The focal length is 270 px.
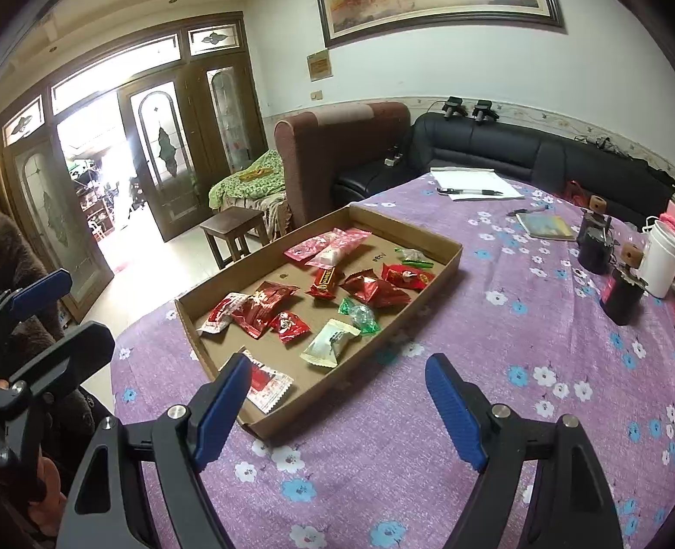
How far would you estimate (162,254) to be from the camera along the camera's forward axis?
2.354 m

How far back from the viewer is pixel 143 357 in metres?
0.252

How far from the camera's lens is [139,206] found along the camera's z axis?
3.634 metres

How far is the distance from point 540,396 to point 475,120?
154.9 cm

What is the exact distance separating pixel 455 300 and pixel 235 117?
3.369 metres

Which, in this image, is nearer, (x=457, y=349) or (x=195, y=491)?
(x=195, y=491)

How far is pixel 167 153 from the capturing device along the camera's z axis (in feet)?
7.511

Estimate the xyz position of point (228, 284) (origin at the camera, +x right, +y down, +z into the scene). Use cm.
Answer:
(-14.2, 1.2, 32.9)

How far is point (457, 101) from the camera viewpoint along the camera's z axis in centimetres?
127.7

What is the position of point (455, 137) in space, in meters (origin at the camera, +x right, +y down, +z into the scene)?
(0.672, -0.793, 1.270)

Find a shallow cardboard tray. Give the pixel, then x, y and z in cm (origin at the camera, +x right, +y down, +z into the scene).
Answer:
[445, 270], at (11.6, -0.5, 27.0)

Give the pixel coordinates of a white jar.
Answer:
(663,263)

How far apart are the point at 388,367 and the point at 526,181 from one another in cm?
136.6

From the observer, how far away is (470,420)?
0.066 metres

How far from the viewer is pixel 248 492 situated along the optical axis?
0.141 m

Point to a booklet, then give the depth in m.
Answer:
[546,227], 0.363 m

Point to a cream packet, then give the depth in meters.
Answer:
(330, 348), 0.225 meters

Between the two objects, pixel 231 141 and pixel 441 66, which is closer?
pixel 441 66

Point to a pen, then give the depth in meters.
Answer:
[469, 192], 0.509 meters

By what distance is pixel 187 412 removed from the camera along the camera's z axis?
0.221 ft

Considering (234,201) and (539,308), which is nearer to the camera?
(539,308)

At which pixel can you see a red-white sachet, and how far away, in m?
(267, 385), 0.212 m

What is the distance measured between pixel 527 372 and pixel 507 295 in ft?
0.348
